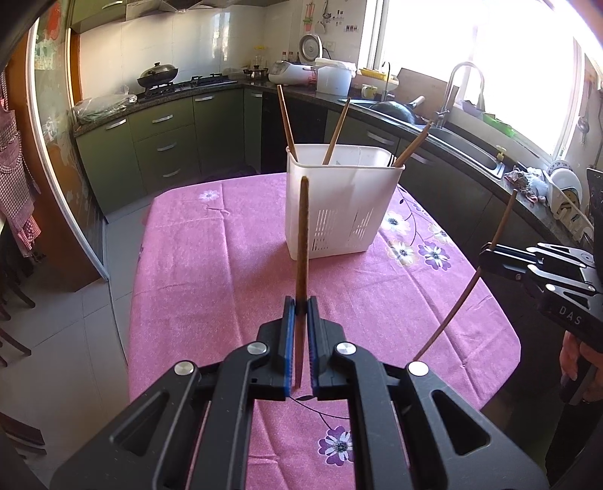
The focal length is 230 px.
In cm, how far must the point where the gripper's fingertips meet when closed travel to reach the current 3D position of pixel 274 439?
16.9

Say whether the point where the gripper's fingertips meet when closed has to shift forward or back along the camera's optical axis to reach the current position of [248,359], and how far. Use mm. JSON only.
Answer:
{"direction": "back", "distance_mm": 57}

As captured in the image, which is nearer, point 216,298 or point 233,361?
point 233,361

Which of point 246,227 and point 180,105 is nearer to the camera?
point 246,227

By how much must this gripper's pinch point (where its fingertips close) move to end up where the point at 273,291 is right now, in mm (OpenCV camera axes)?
(-34, 25, 175)

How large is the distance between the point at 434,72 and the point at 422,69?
0.285ft

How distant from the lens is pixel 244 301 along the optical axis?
29.0cm

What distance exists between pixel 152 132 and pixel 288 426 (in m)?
1.706

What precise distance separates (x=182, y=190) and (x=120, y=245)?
122.2cm

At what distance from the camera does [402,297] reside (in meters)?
0.312

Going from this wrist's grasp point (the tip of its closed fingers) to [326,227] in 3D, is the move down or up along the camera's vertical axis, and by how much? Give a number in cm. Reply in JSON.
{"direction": "up", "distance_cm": 6.1}

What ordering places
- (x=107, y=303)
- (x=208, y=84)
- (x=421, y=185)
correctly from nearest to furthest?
1. (x=421, y=185)
2. (x=107, y=303)
3. (x=208, y=84)

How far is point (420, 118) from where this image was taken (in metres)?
0.933

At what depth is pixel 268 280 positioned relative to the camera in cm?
31.6

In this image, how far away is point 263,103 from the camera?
4.304ft

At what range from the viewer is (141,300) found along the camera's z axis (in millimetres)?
266

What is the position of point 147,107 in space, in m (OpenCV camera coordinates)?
(-0.982, -0.906, 1.060)

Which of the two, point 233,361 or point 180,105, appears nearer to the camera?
point 233,361

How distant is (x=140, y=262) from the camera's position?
0.310 m

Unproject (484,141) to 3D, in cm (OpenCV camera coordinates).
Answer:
(97.8, -55.9, 83.5)

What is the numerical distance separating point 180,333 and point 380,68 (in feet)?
5.919

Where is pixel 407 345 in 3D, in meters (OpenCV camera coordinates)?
(0.141, 0.128, 0.260)

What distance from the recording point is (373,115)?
2.657 ft

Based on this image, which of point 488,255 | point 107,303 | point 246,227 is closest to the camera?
point 488,255

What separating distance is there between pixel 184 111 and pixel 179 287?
1.516m

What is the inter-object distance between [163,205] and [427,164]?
827 mm

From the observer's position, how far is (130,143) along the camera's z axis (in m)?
1.135
